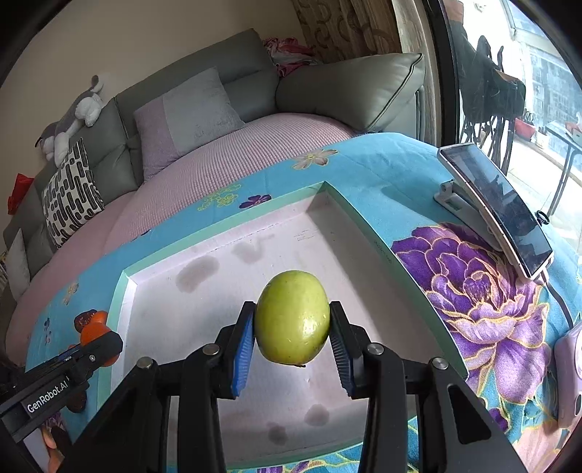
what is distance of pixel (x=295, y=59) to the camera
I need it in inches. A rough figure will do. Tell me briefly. I'd say 31 in.
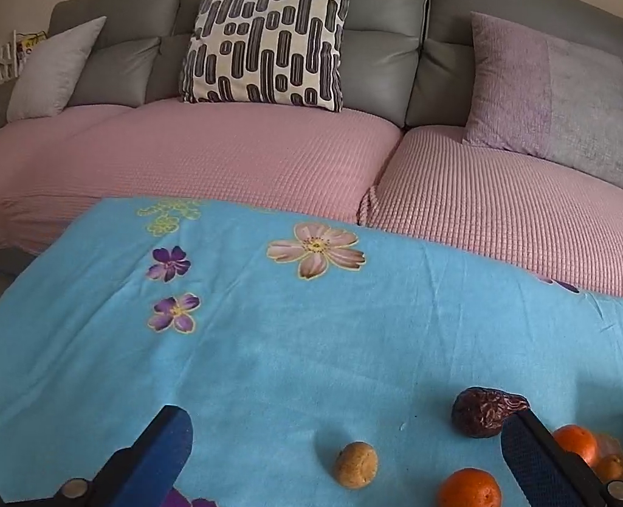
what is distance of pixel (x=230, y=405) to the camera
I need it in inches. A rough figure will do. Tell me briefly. I'd say 8 in.
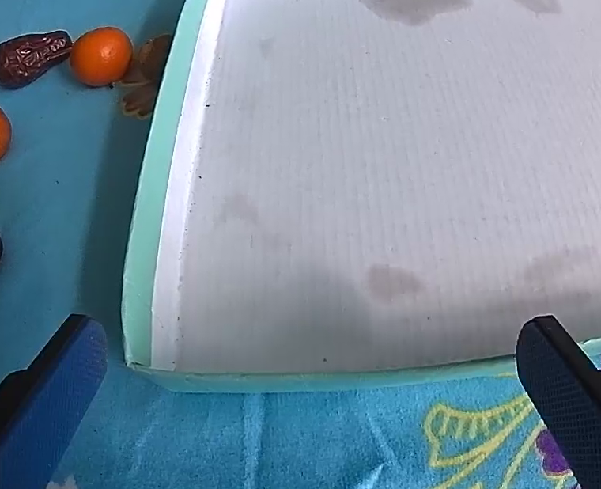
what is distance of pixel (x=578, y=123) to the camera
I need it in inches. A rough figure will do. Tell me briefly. I'd say 7 in.
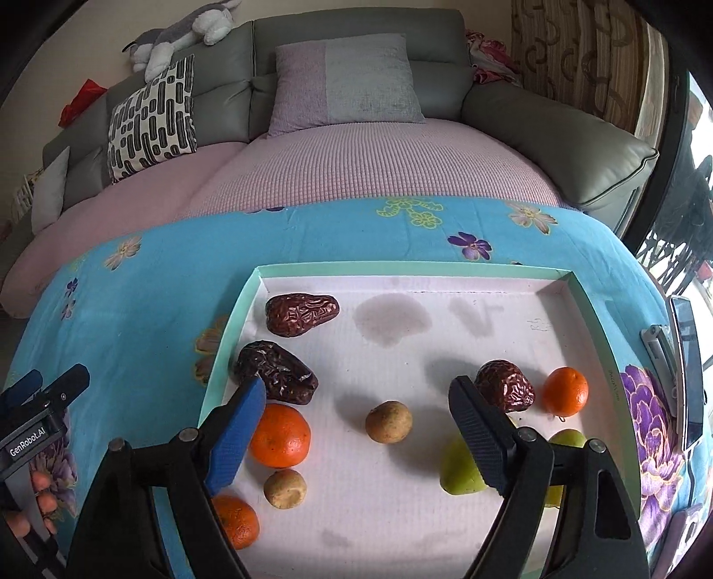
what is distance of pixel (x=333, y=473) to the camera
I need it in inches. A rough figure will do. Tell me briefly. I'd say 6 in.
